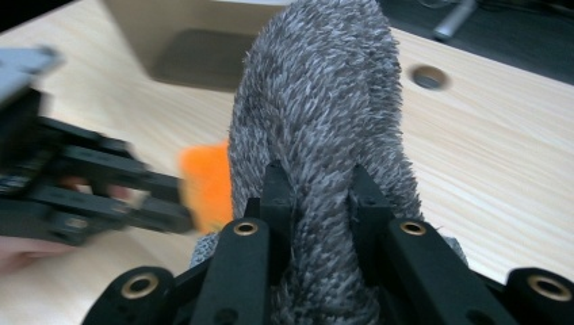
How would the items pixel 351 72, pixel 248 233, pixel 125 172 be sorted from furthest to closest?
pixel 125 172 → pixel 351 72 → pixel 248 233

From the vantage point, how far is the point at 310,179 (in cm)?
8.3

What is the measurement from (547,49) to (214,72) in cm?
183.7

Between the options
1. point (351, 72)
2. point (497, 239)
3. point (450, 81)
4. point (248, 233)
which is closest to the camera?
point (248, 233)

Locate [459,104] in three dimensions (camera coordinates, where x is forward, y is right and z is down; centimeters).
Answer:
(34.5, 20.4, -6.8)

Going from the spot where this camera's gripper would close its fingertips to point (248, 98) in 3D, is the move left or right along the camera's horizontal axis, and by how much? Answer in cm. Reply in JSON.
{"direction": "left", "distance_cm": 2.2}

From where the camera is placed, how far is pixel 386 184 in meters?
0.100

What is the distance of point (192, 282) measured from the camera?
0.217 feet

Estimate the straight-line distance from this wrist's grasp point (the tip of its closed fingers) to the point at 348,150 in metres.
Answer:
0.030

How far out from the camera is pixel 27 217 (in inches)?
5.79

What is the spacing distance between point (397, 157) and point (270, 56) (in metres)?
0.058

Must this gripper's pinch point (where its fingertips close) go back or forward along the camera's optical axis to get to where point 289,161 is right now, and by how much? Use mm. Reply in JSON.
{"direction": "back", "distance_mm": 24}

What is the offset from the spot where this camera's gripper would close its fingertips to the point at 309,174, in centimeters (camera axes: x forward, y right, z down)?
(-2.9, -0.2, -0.3)

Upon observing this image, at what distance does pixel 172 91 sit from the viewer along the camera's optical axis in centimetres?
35.8

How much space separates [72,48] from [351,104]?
47.7 cm

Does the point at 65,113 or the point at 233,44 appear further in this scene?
the point at 65,113

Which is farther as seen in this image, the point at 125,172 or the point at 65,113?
the point at 65,113

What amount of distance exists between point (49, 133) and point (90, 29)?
0.356 meters

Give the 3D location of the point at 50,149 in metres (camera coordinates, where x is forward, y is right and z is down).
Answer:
(0.172, -0.139, -0.007)

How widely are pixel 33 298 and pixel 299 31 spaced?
0.899ft

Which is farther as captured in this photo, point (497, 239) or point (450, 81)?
point (450, 81)

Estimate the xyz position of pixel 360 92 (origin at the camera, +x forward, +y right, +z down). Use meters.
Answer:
(0.090, 0.023, -0.021)

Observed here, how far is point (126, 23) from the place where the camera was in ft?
0.979

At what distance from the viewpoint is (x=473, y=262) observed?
238 mm

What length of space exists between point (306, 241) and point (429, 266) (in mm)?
31

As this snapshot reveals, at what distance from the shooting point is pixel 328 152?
8.4 cm

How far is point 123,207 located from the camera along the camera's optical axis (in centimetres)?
17.3
